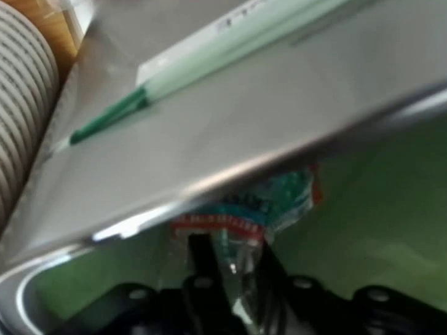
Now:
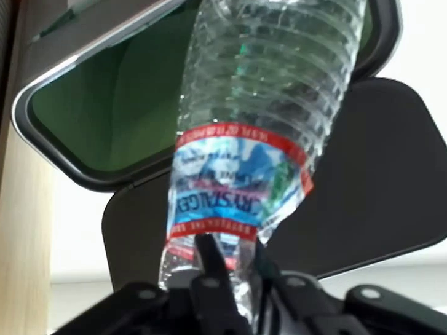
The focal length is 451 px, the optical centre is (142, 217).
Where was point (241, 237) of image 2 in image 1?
moved
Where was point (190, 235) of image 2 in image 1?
moved
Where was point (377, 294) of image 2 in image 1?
on the gripper
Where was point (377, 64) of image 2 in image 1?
out of view
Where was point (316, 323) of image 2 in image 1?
on the gripper
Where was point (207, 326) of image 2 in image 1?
on the gripper
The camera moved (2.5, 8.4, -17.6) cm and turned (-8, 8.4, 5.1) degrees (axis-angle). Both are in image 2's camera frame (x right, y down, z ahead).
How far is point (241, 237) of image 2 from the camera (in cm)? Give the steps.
Match in image 1: it moved, so can't triangulate
Depth by eye ≈ 15.7 cm
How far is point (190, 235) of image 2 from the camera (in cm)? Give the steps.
Match in image 1: it moved, so can't triangulate
Depth by eye ≈ 16.3 cm
